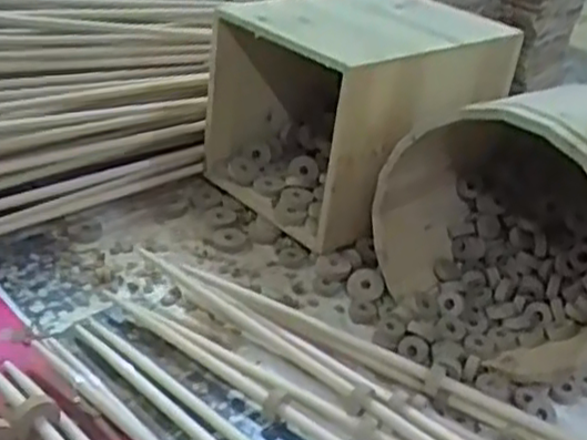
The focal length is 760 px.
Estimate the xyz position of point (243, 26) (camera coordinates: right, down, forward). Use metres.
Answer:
(-0.048, -0.186, 0.728)

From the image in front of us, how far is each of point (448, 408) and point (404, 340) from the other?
3.17 inches

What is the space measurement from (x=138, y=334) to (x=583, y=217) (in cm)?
41.8

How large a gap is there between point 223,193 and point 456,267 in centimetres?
27.7

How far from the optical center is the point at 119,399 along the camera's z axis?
58.5 cm

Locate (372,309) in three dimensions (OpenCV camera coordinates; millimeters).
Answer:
(73, 84, 711)

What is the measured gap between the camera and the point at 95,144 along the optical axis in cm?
78.6

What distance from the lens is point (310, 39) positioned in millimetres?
785

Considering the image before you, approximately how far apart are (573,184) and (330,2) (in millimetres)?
310

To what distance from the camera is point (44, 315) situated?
0.677 m

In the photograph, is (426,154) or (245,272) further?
(245,272)

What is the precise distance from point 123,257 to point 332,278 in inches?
8.22

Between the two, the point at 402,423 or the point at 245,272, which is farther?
the point at 245,272

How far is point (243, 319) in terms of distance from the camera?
2.201ft

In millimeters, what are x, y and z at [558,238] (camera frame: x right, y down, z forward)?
(248, 18, 715)

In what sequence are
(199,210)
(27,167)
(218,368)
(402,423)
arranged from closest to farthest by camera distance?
(402,423) < (218,368) < (27,167) < (199,210)

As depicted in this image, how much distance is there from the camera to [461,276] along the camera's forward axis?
0.714m

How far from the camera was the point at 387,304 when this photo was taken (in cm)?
70.1

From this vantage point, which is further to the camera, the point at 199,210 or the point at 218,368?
the point at 199,210

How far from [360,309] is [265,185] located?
0.651ft

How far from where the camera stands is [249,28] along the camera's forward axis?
733 millimetres

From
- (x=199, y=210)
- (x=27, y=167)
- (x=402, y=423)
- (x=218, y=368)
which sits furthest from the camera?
(x=199, y=210)

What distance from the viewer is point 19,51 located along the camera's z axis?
0.773 meters
